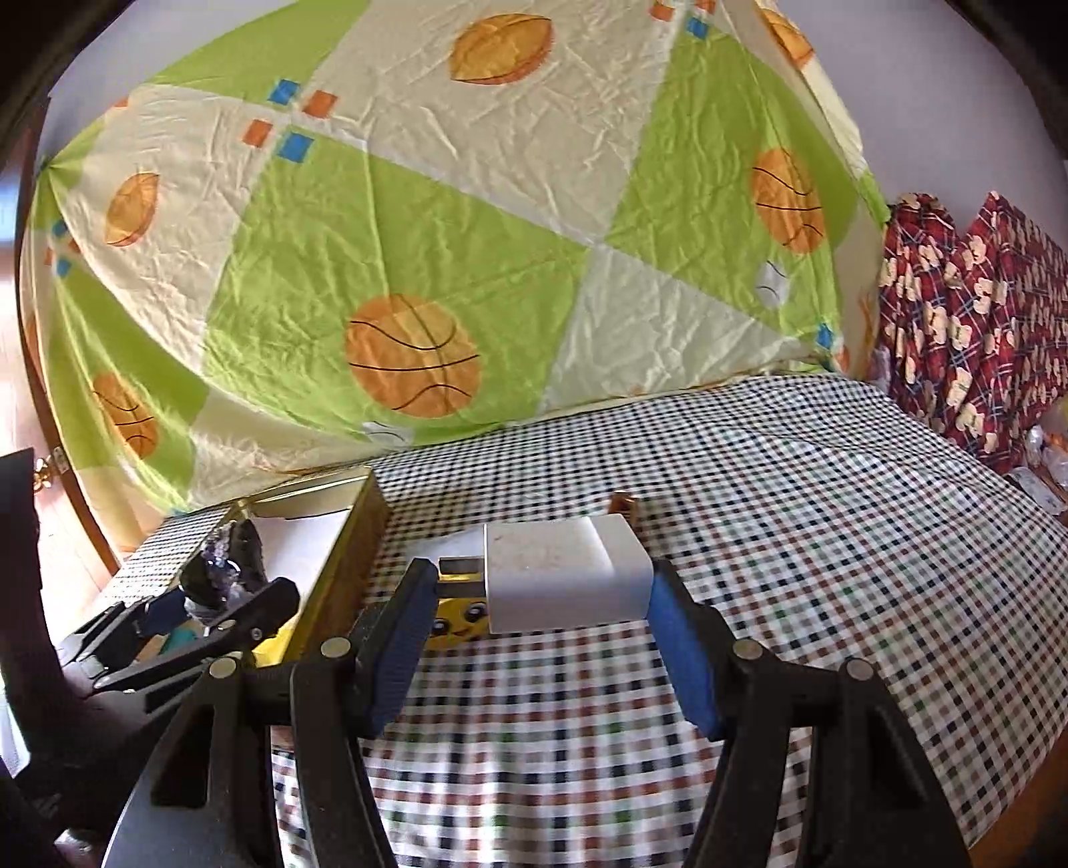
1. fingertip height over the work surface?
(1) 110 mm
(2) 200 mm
(1) 110 mm
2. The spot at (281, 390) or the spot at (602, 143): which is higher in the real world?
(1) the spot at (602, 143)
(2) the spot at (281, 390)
(1) the spot at (602, 143)
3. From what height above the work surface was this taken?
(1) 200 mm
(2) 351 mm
(1) 200 mm
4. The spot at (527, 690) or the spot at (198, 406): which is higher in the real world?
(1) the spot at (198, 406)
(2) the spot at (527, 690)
(1) the spot at (198, 406)
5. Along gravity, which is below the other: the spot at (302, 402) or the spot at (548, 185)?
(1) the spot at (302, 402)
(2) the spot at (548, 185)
(1) the spot at (302, 402)
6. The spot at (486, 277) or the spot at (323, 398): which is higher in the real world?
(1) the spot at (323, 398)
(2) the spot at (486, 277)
(2) the spot at (486, 277)
